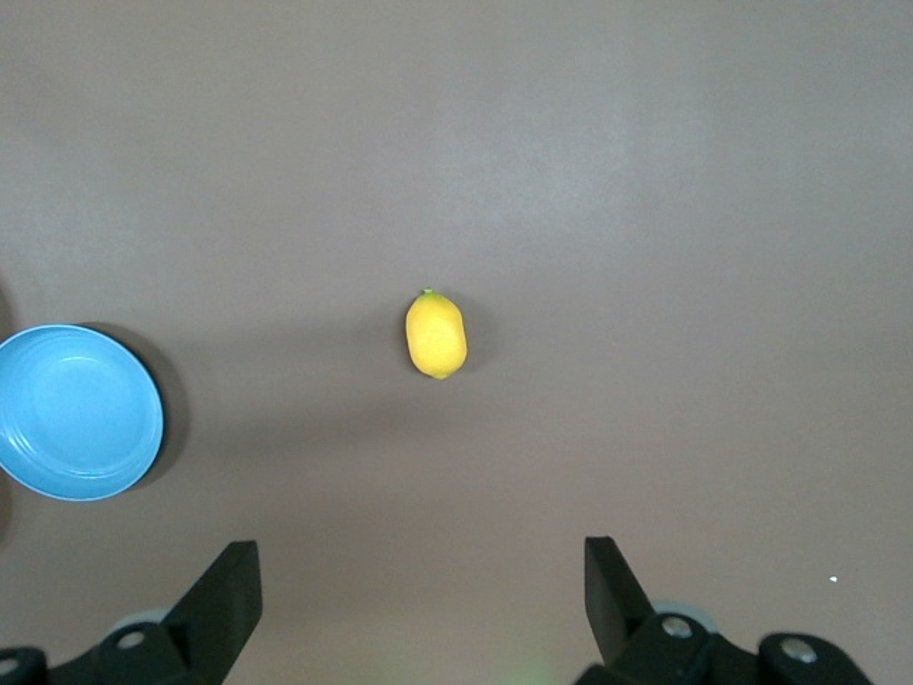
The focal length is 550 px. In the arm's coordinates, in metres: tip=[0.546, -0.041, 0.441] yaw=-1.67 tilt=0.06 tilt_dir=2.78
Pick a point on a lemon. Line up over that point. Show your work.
Lemon: at (435, 336)
Going straight down, the gripper lands at: (450, 339)
Error right in the picture ≈ -0.015 m
Error up in the picture ≈ 0.005 m
Picture right, in the arm's axes = (cos(yaw), sin(yaw)) = (cos(-1.67), sin(-1.67)) = (-0.099, -0.995)
Picture up, in the arm's axes = (-sin(yaw), cos(yaw)) = (0.995, -0.099)
Move = error right × picture right + error up × picture up = -0.015 × (-0.099, -0.995) + 0.005 × (0.995, -0.099) = (0.006, 0.014) m
Goal = tip + move = (0.546, -0.041) + (0.006, 0.014) = (0.552, -0.027) m
Distance to move = √(0.006² + 0.014²) = 0.015 m
Lined up to begin with (within 0.02 m)? 0.015 < 0.02, so yes
